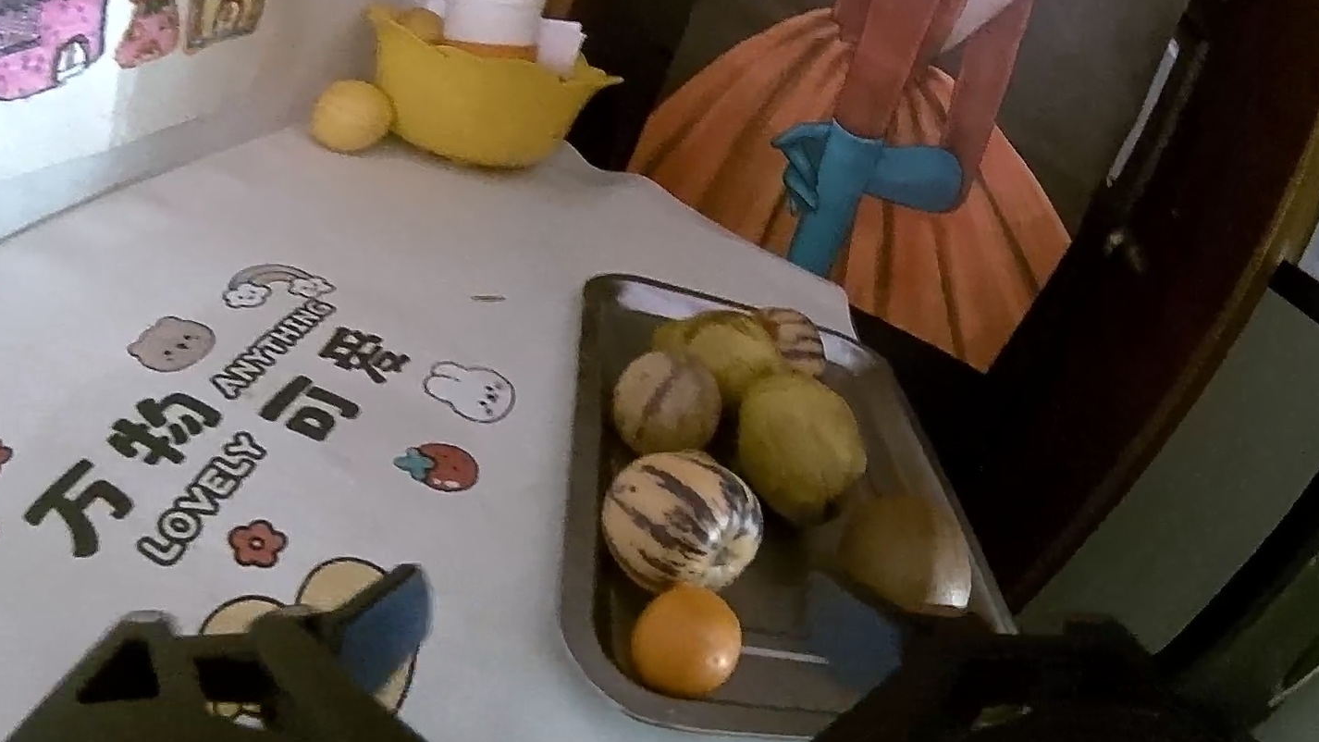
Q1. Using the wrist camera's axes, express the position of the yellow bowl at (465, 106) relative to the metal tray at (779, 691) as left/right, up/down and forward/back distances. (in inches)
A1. 6.6 in to the left; 12.5 in up; 9.7 in forward

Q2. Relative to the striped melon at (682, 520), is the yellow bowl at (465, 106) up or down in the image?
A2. up

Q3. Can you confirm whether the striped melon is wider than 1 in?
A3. yes

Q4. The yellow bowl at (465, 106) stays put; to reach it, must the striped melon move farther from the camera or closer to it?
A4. farther

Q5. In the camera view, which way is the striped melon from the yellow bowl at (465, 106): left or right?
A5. right

